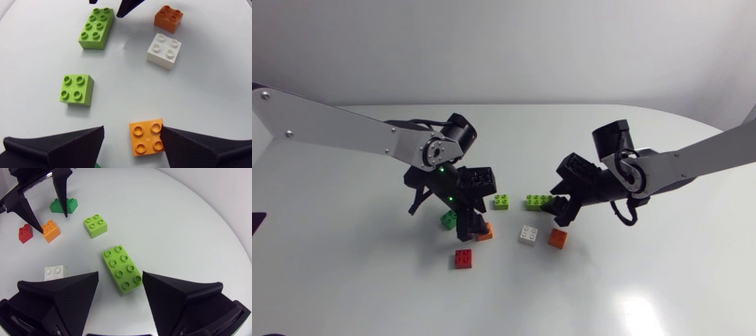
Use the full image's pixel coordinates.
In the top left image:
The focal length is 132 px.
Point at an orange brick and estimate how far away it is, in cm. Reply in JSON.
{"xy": [147, 138], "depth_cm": 11.4}
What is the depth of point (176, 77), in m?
0.147
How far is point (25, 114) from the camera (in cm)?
14.6
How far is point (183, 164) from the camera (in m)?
0.077
